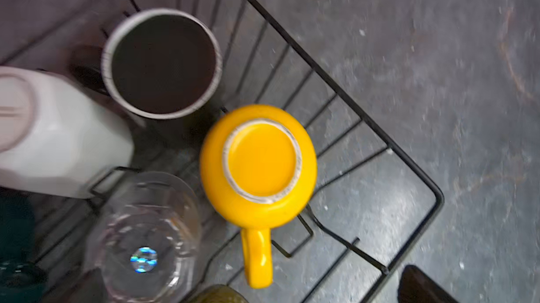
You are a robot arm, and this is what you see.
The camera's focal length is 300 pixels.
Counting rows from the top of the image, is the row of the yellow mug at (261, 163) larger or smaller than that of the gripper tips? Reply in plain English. The row number is smaller for the yellow mug at (261, 163).
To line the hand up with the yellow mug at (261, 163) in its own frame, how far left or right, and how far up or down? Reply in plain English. The sideways and vertical offset from the gripper's axis to the yellow mug at (261, 163) is 0.9 centimeters right and 2.5 centimeters down.
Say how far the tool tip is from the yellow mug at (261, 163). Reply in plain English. The separation between the fingertips and the yellow mug at (261, 163) measures 10.1 centimeters.
